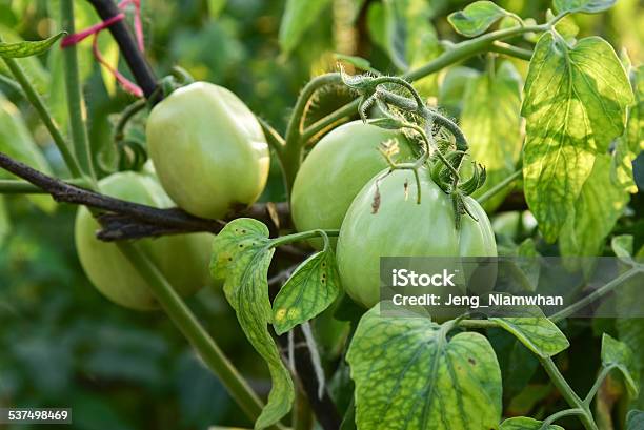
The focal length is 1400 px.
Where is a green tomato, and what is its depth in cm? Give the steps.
Location: (404, 231)
Opposite edges: (337, 250), (482, 208)
Size in the image = √((482 - 337)² + (250 - 208)²) = 151 px
Actual size ≈ 5.3 cm
Depth = focal length · actual size / size in the image = 1400 · 5.3 / 151 = 49.1 cm
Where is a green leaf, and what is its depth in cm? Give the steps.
Location: (568, 121)
Opposite edges: (545, 239), (587, 39)
Size in the image = √((587 - 545)² + (239 - 39)²) = 204 px
Actual size ≈ 7.8 cm
Depth = focal length · actual size / size in the image = 1400 · 7.8 / 204 = 53.5 cm
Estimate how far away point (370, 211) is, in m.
0.489
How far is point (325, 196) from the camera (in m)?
0.537
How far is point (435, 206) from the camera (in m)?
0.489
